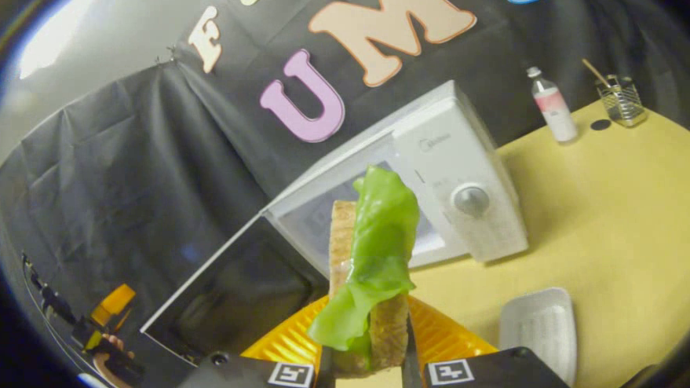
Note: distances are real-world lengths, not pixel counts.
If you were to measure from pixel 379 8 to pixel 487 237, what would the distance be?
63.2 cm

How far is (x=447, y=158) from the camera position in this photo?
251mm

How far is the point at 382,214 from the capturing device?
0.106 meters

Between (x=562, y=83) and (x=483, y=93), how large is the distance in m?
0.229

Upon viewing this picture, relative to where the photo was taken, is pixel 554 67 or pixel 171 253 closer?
pixel 554 67

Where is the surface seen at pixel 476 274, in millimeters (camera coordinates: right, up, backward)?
(194, -139, -324)

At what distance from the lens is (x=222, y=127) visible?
3.147ft

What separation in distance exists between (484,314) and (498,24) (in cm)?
66.3

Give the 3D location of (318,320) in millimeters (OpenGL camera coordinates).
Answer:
(-12, -59, -91)

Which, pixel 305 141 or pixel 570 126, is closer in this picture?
pixel 570 126

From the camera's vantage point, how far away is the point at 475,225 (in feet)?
0.931

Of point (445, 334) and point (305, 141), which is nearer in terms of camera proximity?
point (445, 334)

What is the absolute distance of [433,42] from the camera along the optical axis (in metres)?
0.472

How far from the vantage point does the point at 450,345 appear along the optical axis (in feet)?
0.262

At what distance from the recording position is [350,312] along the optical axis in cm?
9.1

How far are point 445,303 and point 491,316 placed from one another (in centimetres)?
8.2

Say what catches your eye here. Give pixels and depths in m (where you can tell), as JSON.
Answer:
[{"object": "bottle", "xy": [551, 104], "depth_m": 0.341}, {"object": "white microwave", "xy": [465, 171], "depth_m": 0.251}, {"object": "sandwich", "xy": [371, 265], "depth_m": 0.100}, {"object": "wire holder", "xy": [618, 101]}, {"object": "white tray", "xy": [544, 324]}]

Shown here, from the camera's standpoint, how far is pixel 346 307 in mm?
93
